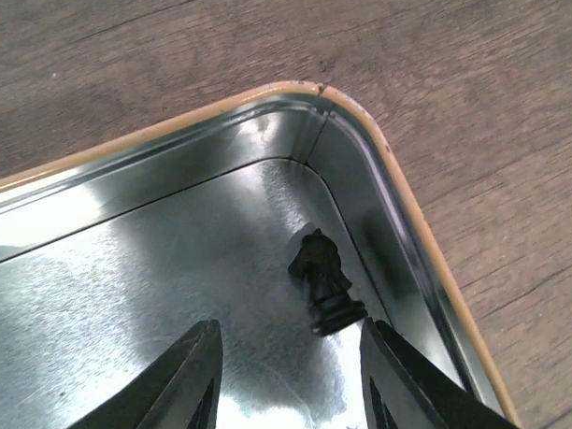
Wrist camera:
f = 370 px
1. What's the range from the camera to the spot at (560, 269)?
~5 inches
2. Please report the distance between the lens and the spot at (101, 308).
~5 inches
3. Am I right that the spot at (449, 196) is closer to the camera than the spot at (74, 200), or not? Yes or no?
no
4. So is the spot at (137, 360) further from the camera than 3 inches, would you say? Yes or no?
yes
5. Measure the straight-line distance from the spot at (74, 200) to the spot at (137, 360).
~2 inches
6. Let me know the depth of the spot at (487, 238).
~5 inches
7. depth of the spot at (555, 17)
~6 inches
